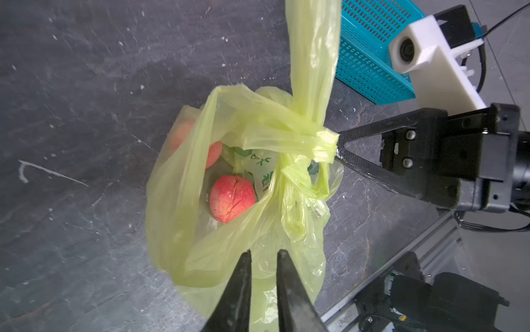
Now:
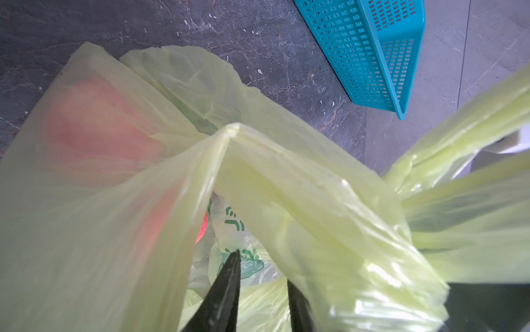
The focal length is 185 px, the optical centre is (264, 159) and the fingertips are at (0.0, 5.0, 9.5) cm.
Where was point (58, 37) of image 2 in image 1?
[173, 108]
